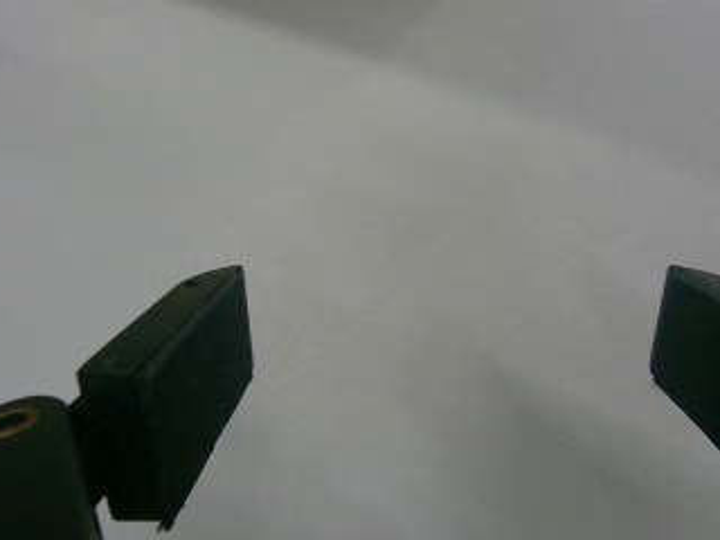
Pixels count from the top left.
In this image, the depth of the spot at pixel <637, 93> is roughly 7in.
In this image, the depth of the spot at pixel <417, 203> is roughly 7in.
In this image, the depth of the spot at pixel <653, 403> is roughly 5in.
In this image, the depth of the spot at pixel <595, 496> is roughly 5in.
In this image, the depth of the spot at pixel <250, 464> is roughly 5in.
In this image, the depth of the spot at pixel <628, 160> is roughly 7in.
